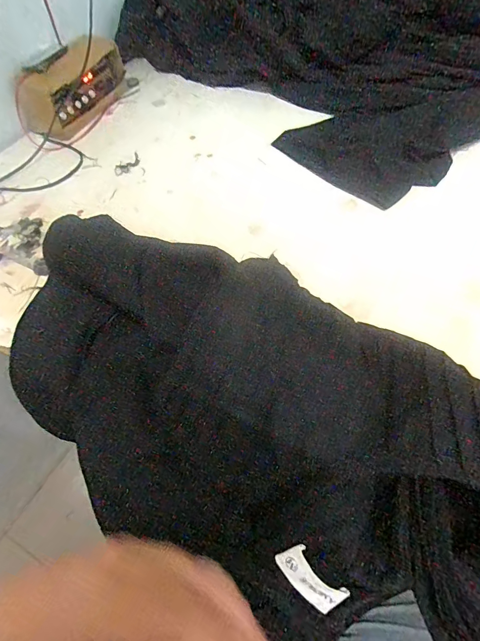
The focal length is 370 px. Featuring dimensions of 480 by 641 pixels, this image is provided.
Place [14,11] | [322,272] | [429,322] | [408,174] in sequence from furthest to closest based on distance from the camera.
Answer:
[14,11] → [408,174] → [322,272] → [429,322]

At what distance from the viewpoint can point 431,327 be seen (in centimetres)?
40.5

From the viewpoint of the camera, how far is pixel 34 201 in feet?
1.751

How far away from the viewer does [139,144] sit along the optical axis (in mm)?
583

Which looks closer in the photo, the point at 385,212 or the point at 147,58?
the point at 385,212

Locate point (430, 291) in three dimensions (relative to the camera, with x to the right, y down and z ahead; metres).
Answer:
(0.220, -0.034, 0.431)

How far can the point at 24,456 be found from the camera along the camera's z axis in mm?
889

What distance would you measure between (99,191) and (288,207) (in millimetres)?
271

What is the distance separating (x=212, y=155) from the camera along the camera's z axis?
0.579 metres

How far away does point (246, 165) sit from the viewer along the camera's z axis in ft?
1.871

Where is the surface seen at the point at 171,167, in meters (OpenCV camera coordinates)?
(-0.103, -0.230, 0.559)

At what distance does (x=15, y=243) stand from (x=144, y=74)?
43.5 cm

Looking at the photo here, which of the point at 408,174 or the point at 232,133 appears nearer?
the point at 408,174

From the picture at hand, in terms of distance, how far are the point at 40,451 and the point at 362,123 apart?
97.4cm

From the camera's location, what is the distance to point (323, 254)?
0.469 meters

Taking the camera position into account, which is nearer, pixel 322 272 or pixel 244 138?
pixel 322 272

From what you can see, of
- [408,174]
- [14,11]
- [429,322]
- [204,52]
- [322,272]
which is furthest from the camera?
[204,52]

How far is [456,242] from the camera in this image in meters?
0.462

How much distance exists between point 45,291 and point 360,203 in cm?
41.5

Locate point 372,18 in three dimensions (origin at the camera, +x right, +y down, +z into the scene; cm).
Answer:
(19.9, -45.5, 56.2)

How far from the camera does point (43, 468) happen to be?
0.930 m

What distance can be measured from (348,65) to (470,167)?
25.2 centimetres

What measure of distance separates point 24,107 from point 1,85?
98 millimetres
